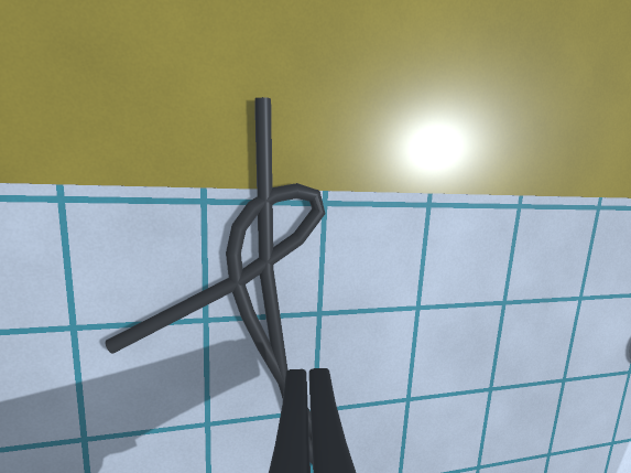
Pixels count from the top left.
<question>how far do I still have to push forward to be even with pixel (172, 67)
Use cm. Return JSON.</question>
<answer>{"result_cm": 3.0}</answer>
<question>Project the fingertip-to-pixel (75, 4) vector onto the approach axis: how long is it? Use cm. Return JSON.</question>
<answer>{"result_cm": 2.8}</answer>
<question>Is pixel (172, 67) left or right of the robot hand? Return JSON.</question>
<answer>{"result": "left"}</answer>
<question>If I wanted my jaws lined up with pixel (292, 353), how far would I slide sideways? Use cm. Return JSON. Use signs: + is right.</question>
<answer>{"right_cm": -0.5}</answer>
